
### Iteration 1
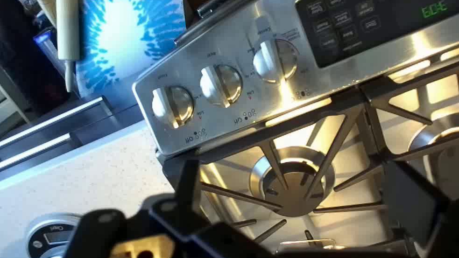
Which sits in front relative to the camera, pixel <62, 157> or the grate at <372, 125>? the grate at <372, 125>
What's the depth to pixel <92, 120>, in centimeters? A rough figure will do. 66 cm

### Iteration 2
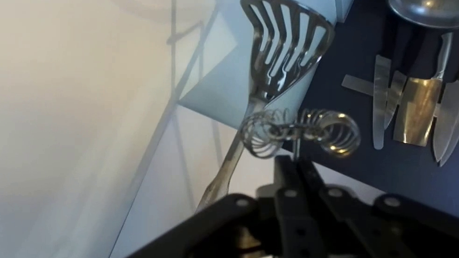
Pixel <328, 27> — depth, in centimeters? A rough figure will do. 26 cm

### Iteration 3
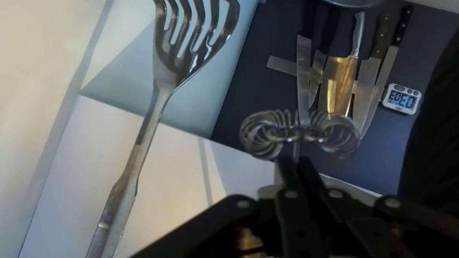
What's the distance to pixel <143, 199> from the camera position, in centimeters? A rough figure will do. 32 cm
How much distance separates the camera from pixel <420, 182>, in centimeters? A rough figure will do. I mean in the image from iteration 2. 86 cm
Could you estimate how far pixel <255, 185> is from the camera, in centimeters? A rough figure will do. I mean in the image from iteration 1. 54 cm
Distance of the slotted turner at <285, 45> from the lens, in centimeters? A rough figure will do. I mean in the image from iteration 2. 32 cm
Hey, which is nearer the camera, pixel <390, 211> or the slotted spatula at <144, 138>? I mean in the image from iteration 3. pixel <390, 211>
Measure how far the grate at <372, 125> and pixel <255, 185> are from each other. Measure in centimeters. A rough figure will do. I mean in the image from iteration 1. 20 cm
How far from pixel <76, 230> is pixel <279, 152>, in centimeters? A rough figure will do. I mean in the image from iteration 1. 40 cm
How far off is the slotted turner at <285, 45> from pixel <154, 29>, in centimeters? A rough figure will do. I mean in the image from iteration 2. 12 cm
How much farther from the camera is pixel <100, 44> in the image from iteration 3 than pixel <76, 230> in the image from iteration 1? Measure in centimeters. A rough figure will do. 25 cm
